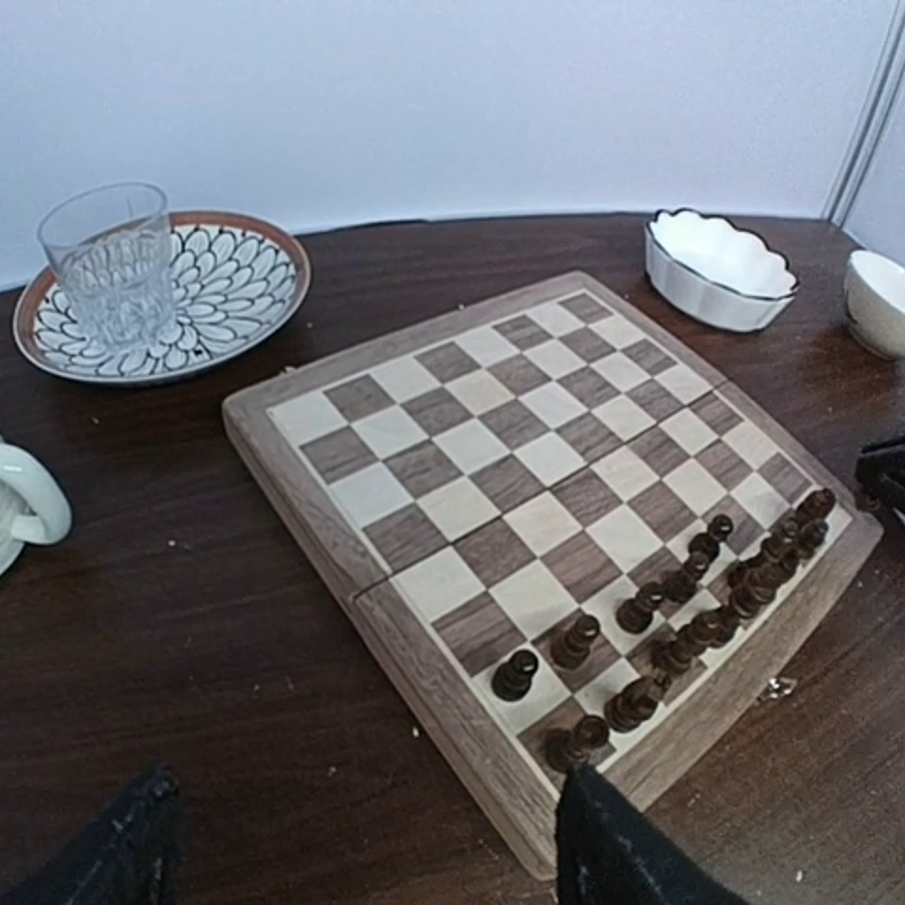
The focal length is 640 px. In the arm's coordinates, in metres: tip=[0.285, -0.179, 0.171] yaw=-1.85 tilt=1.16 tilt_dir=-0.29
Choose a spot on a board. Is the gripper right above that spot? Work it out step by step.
Board: at (483, 472)
Spot straight below the gripper: (358, 883)
Gap right in the image ≈ 0.058 m
Gap up in the image ≈ 0.188 m
Image right, in the arm's axes = (cos(yaw), sin(yaw)) = (cos(-1.85), sin(-1.85)) = (-0.276, -0.961)
Image up, in the arm's axes = (-sin(yaw), cos(yaw)) = (0.961, -0.276)
Move = gap right × image right + gap up × image up = 0.058 × (-0.276, -0.961) + 0.188 × (0.961, -0.276) = (0.165, -0.108) m
Target = tip + move = (0.285, -0.179) + (0.165, -0.108) = (0.450, -0.287) m
Distance to move = √(0.165² + (-0.108)²) = 0.197 m
Lined up (within 0.02 m)? 0.197 ≥ 0.02, so no
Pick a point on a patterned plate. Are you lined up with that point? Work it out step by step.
Patterned plate: at (240, 272)
Spot straight below the gripper: (358, 883)
Gap right in the image ≈ -0.095 m
Gap up in the image ≈ 0.387 m
Image right, in the arm's axes = (cos(yaw), sin(yaw)) = (cos(-1.85), sin(-1.85)) = (-0.276, -0.961)
Image up, in the arm's axes = (-sin(yaw), cos(yaw)) = (0.961, -0.276)
Move = gap right × image right + gap up × image up = -0.095 × (-0.276, -0.961) + 0.387 × (0.961, -0.276) = (0.398, -0.016) m
Target = tip + move = (0.285, -0.179) + (0.398, -0.016) = (0.683, -0.195) m
Distance to move = √(0.398² + (-0.016)²) = 0.398 m
Lined up (within 0.02 m)? 0.398 ≥ 0.02, so no
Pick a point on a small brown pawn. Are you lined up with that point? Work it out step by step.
Small brown pawn: at (570, 645)
Spot straight below the gripper: (358, 883)
Gap right in the image ≈ 0.082 m
Gap up in the image ≈ 0.087 m
Image right, in the arm's axes = (cos(yaw), sin(yaw)) = (cos(-1.85), sin(-1.85)) = (-0.276, -0.961)
Image up, in the arm's axes = (-sin(yaw), cos(yaw)) = (0.961, -0.276)
Move = gap right × image right + gap up × image up = 0.082 × (-0.276, -0.961) + 0.087 × (0.961, -0.276) = (0.061, -0.103) m
Target = tip + move = (0.285, -0.179) + (0.061, -0.103) = (0.346, -0.282) m
Distance to move = √(0.061² + (-0.103)²) = 0.120 m
Lined up (within 0.02 m)? 0.120 ≥ 0.02, so no
